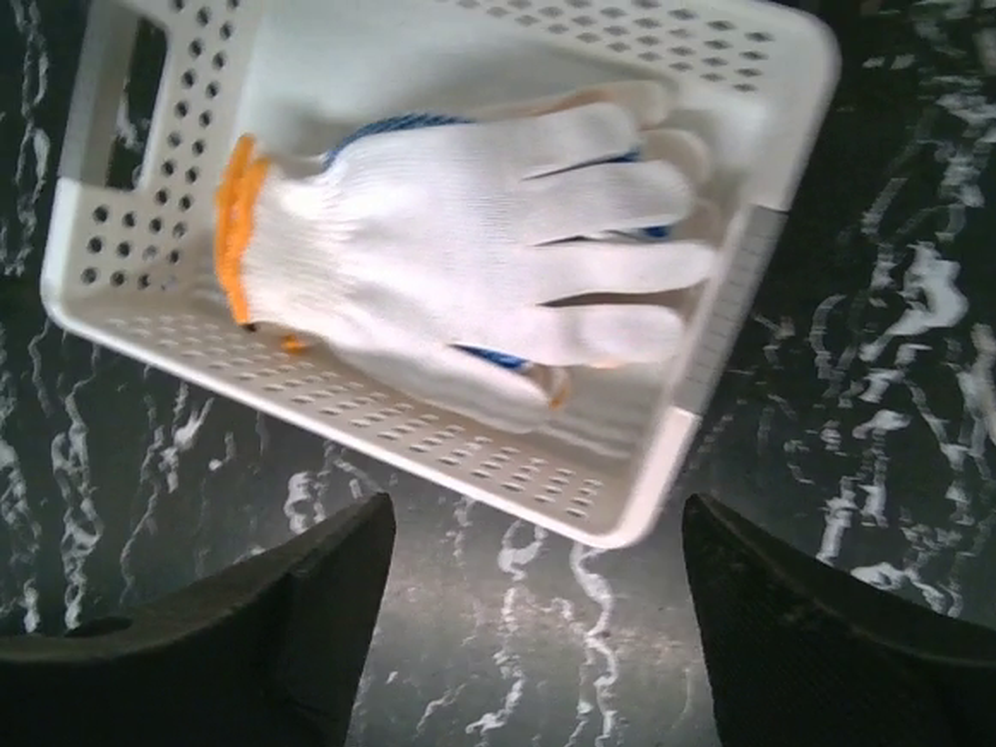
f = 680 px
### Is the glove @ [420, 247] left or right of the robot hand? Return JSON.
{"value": "left"}

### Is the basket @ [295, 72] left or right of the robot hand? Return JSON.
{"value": "left"}

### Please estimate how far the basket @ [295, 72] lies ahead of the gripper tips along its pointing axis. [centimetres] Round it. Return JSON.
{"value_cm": 29}

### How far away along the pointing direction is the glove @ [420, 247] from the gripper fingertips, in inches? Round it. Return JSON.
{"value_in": 7}

